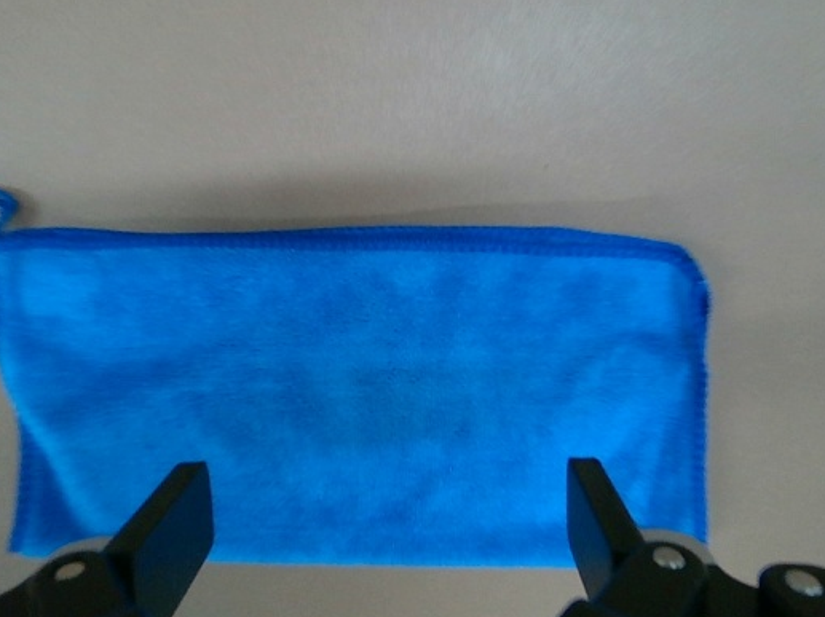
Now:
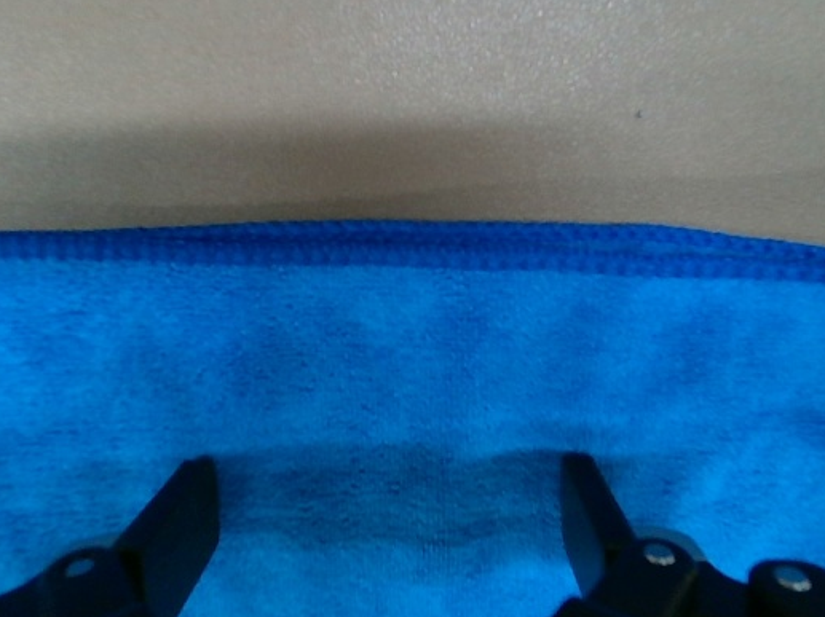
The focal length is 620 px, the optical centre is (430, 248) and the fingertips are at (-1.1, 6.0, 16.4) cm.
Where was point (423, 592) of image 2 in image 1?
[429, 442]
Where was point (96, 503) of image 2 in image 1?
[242, 388]
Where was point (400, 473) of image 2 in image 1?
[415, 370]
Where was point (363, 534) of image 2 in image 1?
[394, 408]
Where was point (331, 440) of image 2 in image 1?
[376, 350]
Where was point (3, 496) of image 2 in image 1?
[193, 382]
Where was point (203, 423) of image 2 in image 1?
[305, 340]
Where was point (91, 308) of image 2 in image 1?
[246, 275]
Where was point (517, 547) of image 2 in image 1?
[484, 417]
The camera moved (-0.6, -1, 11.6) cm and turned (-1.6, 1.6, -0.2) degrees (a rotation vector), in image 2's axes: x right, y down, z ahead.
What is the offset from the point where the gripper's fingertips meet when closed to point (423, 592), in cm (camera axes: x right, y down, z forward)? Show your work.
In image 1: (429, 442)
Lens distortion: small
Corrected for the turn = (429, 442) rotated by (1.6, -1.6, 0.2) degrees = (411, 423)
Shift in y = 423 - 592 = -169 px
Pixels from centre = 423 - 248 = 175 px
Depth = (focal length * move down - pixels from centre * move ahead) / shift = (620 * (-1) - 175 * 11.6) / (-169) = (-620 - 2030) / (-169) = -2650 / (-169) = 15.7 cm
Right of the camera = (x - centre x) * depth / focal length = (423 - 430) * 15.7 / 620 = -0.2 cm
Down from the camera = (y - centre y) * depth / focal length = (592 - 248) * 15.7 / 620 = 8.7 cm
From the fingertips = (right, down, depth) - fingertips = (-0.2, 8.7, 15.7) - (-1.1, 6.0, 16.4) = (0.9, 2.7, -0.7) cm
Between the fingers? no
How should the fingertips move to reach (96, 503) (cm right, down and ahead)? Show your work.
In image 1: (242, 388)
Lens distortion: small
Corrected for the turn = (242, 388) rotated by (1.6, -1.6, 0.2) degrees = (224, 370)
Shift in y = 370 - 503 = -133 px
Pixels from centre = 370 - 248 = 122 px
Depth = (focal length * move down - pixels from centre * move ahead) / shift = (620 * (-1) - 122 * 11.6) / (-133) = (-620 - 1415.2) / (-133) = -2035.2 / (-133) = 15.3 cm
Right of the camera = (x - centre x) * depth / focal length = (96 - 430) * 15.3 / 620 = -8.2 cm
Down from the camera = (y - centre y) * depth / focal length = (503 - 248) * 15.3 / 620 = 6.3 cm
From the fingertips = (right, down, depth) - fingertips = (-8.2, 6.3, 15.3) - (-1.1, 6.0, 16.4) = (-7.1, 0.3, -1.1) cm
Between the fingers? no
